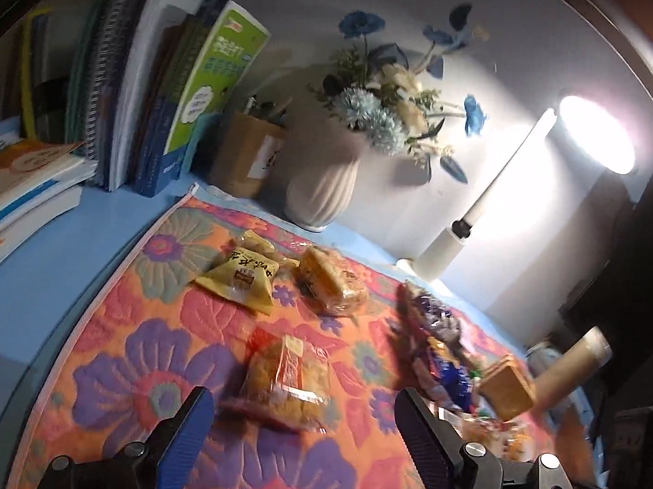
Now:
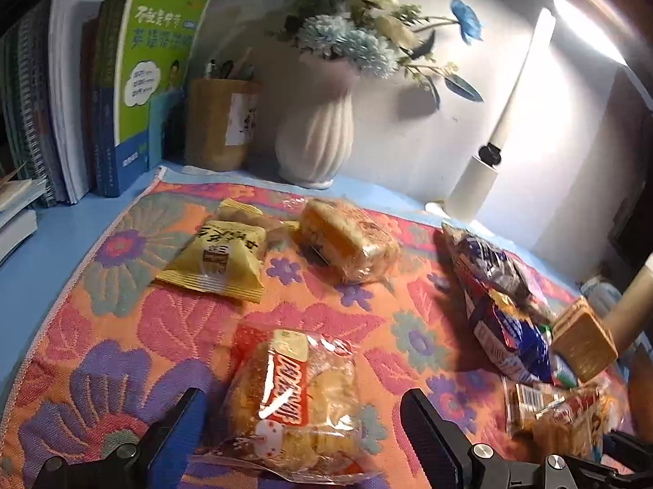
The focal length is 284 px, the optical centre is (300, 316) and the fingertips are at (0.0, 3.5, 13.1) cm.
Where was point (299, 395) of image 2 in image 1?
[296, 375]
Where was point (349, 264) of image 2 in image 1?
[331, 301]
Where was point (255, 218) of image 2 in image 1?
[270, 252]
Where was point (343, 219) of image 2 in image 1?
[332, 266]
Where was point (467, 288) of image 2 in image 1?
[414, 333]
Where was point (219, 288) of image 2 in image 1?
[241, 299]
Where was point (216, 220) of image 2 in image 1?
[242, 247]
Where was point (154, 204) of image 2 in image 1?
[189, 217]
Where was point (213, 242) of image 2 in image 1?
[243, 265]
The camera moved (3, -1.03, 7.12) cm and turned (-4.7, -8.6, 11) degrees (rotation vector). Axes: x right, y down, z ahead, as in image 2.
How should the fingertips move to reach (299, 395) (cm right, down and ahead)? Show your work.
In image 1: (296, 375)
Lens distortion: small
Corrected for the turn = (296, 375) rotated by (4.7, 8.6, -11) degrees = (348, 347)
Parallax in x = 348 - 299 = 49 px
Pixels from centre = 348 - 300 = 48 px
Depth = (focal length · move right - pixels from centre · move ahead) / parallax = (284 · 3 - 48 · 7.12) / 49 = (852 - 341.76) / 49 = 510.24 / 49 = 10.4 cm
Right of the camera = (x - centre x) · depth / focal length = (299 - 300) · 10.4 / 284 = 0.0 cm
Down from the camera = (y - centre y) · depth / focal length = (395 - 316) · 10.4 / 284 = 2.9 cm
From the fingertips = (right, down, depth) - fingertips = (0.0, 2.9, 10.4) - (0.0, 3.5, 13.1) = (0.0, -0.6, -2.7) cm
Between the fingers? maybe
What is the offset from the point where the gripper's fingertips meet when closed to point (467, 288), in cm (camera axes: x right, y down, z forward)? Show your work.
In image 1: (414, 333)
Lens distortion: too large to triangulate
Depth ≈ 20.4 cm
Right of the camera ≈ 13.8 cm
Down from the camera ≈ -2.3 cm
From the fingertips = (right, down, depth) - fingertips = (13.8, -2.3, 20.4) - (0.0, 3.5, 13.1) = (13.8, -5.8, 7.3) cm
Between the fingers? no
